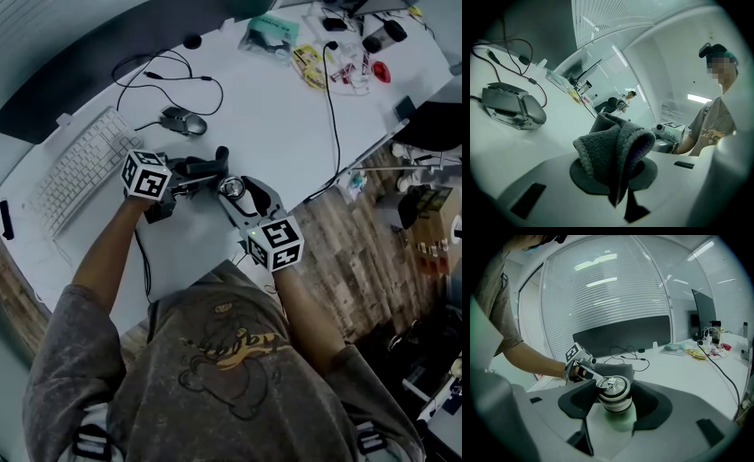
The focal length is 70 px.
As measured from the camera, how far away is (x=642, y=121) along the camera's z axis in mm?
2856

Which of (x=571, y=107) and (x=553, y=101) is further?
(x=571, y=107)

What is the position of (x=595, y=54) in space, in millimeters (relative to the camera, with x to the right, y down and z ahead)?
(-414, -1533, 1429)

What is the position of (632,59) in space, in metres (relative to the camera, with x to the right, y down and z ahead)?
(0.643, -1.646, 1.718)

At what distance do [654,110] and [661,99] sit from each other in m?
0.65

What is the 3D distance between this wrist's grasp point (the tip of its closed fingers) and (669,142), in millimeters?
128

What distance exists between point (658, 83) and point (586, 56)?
2.89m

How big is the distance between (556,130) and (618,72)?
2.10 metres

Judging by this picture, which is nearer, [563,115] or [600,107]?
[563,115]

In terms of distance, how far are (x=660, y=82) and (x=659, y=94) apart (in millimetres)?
536

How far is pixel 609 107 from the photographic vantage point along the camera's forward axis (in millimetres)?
961

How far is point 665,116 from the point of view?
3.09 meters

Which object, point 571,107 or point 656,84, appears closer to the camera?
point 571,107

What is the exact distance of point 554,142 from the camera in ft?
0.34

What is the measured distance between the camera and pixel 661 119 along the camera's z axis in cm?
330.9

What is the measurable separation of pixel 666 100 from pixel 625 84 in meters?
2.55

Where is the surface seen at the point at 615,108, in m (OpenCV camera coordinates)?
(0.057, -0.054, 0.890)

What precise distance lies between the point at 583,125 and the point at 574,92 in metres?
0.40

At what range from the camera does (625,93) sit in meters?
2.11

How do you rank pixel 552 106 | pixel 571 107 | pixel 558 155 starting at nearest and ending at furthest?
pixel 558 155 < pixel 552 106 < pixel 571 107

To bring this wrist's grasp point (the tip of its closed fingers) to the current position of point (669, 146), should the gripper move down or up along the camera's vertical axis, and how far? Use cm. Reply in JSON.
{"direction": "down", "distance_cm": 2.3}

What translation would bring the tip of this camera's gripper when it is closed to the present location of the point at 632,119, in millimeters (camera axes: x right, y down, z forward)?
(839, 229, 2498)

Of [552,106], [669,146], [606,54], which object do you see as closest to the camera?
[669,146]

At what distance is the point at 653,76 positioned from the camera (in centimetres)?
216.8

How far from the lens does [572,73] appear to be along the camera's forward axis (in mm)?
750

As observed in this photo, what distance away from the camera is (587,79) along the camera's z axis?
1.59 metres

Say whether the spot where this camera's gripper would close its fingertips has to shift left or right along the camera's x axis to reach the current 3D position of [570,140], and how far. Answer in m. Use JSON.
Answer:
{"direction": "left", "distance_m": 0.114}
